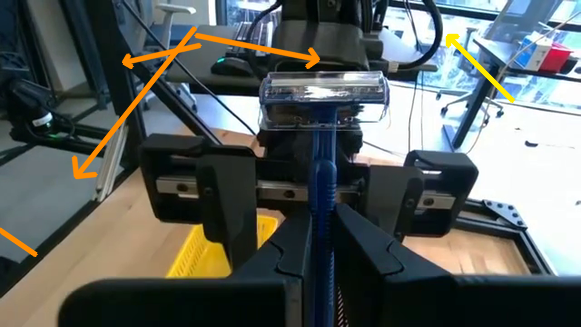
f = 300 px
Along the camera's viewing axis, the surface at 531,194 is 7 feet out.
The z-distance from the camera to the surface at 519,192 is 7 feet.
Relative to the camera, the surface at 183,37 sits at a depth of 8 feet.
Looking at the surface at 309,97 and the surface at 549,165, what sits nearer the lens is the surface at 309,97.
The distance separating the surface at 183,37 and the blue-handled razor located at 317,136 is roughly 9 feet.
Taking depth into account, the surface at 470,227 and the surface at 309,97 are 2 feet apart.
